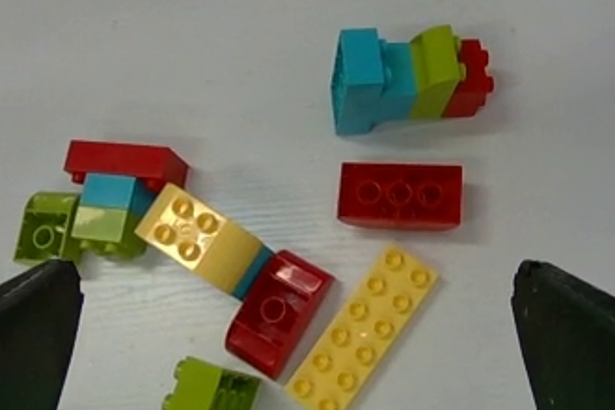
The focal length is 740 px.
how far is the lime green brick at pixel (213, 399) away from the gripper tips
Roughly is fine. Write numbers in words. Twenty centimetres.
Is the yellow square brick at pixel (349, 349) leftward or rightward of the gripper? Right.
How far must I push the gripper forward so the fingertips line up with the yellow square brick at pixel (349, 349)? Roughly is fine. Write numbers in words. Nine centimetres.
